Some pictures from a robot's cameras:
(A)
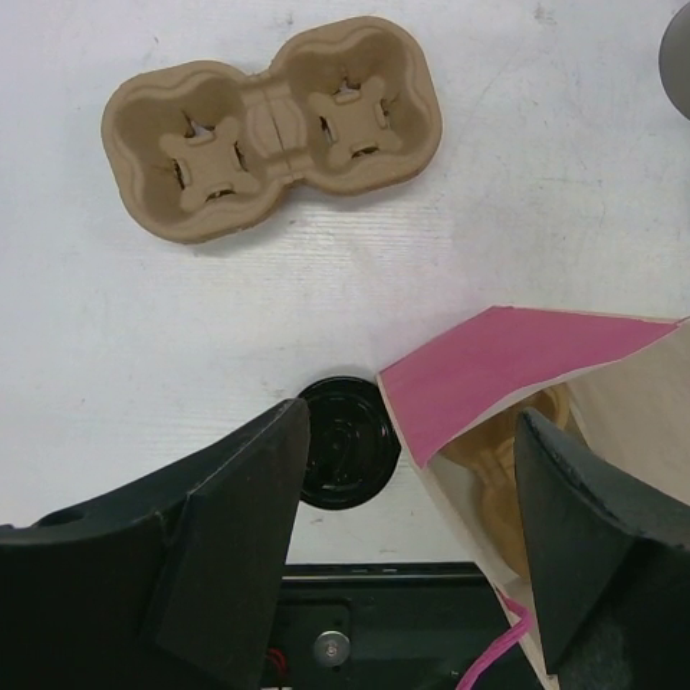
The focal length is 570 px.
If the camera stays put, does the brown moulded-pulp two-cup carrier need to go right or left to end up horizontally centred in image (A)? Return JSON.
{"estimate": "right"}
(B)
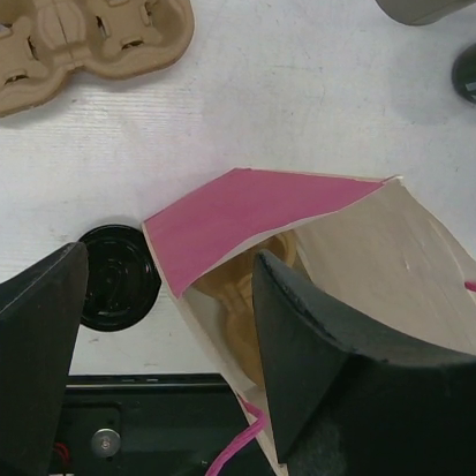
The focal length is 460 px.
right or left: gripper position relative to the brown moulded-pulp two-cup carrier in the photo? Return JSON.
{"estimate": "right"}
